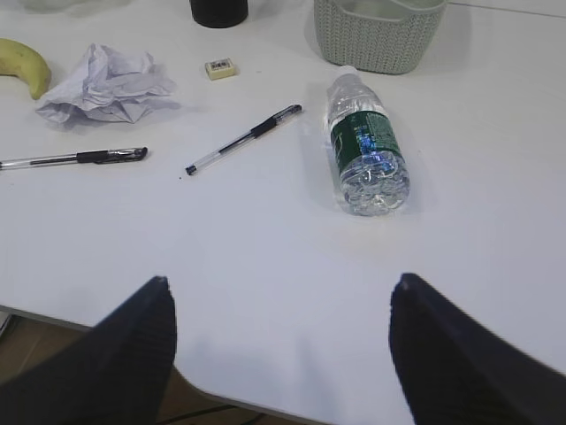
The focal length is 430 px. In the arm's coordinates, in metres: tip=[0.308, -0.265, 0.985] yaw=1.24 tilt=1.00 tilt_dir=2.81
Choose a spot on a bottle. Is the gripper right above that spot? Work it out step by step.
Bottle: pixel (364, 146)
Going straight down, the gripper lands at: (276, 400)
Error right in the picture ~ 0.076 m
Error up in the picture ~ 0.191 m
Picture right, in the arm's axes = (cos(yaw), sin(yaw)) = (cos(1.24), sin(1.24)) = (0.325, 0.946)
Picture up, in the arm's axes = (-sin(yaw), cos(yaw)) = (-0.946, 0.325)
Move = error right * picture right + error up * picture up = 0.076 * (0.325, 0.946) + 0.191 * (-0.946, 0.325) = (-0.156, 0.134) m
Goal = tip + move = (0.308, -0.265) + (-0.156, 0.134) = (0.152, -0.131) m
Length of the move = sqrt((-0.156)**2 + 0.134**2) = 0.206 m
Lined up (within 0.02 m)? 0.206 >= 0.02, so no
